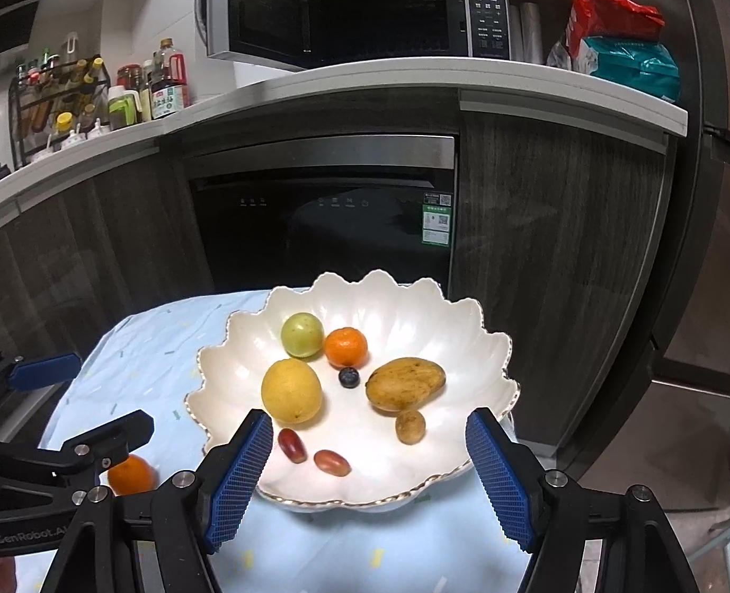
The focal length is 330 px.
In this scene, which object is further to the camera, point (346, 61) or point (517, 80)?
point (346, 61)

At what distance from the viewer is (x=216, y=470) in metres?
0.075

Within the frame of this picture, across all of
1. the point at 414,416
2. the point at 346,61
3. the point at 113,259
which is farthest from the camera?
the point at 346,61

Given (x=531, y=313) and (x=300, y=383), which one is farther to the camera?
(x=531, y=313)

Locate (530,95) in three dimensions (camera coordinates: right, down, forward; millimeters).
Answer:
(213, -271, 330)

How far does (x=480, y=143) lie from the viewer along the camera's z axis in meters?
0.406

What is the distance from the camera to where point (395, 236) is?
21.13 inches

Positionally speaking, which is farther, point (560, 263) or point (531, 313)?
point (531, 313)

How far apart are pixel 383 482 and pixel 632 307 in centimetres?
48.7

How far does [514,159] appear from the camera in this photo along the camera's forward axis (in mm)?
396

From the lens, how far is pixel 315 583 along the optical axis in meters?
0.157

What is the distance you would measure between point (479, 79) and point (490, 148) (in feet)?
0.340

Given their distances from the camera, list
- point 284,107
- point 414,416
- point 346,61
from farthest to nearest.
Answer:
point 346,61 → point 284,107 → point 414,416

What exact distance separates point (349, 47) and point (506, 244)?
560 mm

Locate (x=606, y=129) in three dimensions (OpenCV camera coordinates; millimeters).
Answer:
(324, -237, 310)

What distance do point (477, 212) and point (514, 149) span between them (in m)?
0.114

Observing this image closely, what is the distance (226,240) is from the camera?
699mm

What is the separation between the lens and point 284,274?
2.240 ft

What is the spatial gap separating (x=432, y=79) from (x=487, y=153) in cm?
13.0

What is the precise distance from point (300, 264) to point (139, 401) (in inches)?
16.34

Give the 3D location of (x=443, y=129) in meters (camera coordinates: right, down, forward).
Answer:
(0.110, -0.242, 0.416)

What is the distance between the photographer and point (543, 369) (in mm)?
541

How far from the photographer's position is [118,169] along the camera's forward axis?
50.7cm
